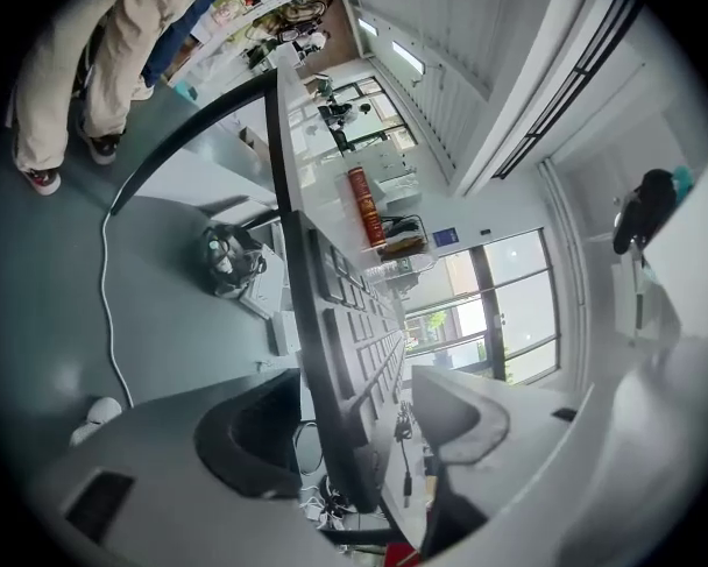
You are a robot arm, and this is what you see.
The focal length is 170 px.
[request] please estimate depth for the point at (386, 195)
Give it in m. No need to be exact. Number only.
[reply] 2.6
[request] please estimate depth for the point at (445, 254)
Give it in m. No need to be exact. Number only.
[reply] 2.8
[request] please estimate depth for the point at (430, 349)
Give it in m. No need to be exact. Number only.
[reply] 3.2
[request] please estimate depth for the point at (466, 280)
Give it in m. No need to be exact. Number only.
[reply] 3.0
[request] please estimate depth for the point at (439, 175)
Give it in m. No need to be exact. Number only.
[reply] 2.7
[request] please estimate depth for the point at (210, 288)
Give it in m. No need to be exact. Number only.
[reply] 0.5
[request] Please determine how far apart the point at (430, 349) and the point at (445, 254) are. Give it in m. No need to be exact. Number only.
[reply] 1.9
